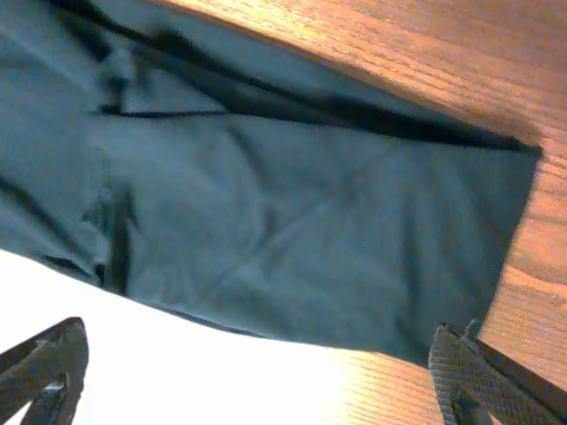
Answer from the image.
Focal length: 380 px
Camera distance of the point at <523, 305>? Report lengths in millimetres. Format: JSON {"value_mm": 265}
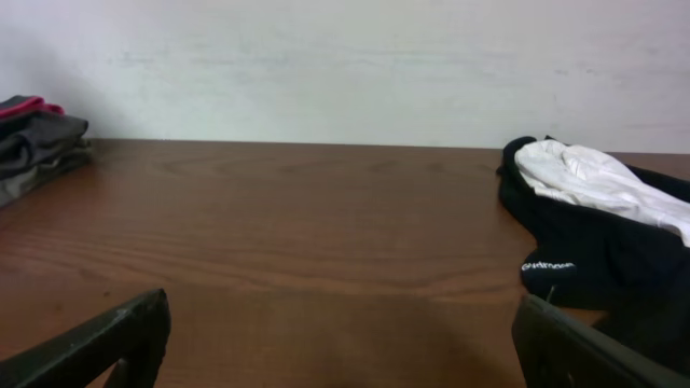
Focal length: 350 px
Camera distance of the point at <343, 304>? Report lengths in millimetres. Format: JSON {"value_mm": 311}
